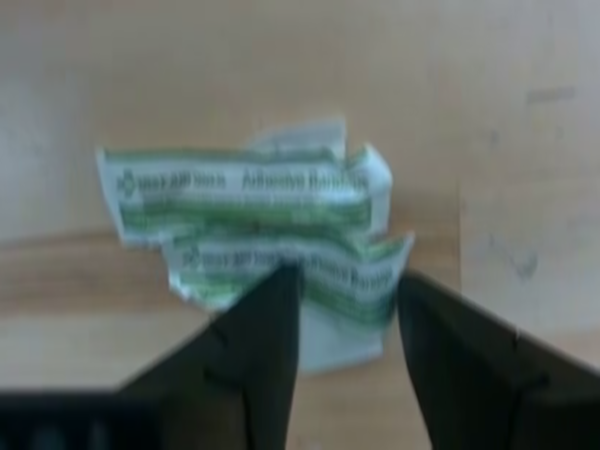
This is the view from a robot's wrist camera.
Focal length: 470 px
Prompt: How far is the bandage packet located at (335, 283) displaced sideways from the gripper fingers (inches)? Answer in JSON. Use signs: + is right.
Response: {"right_in": -0.1}

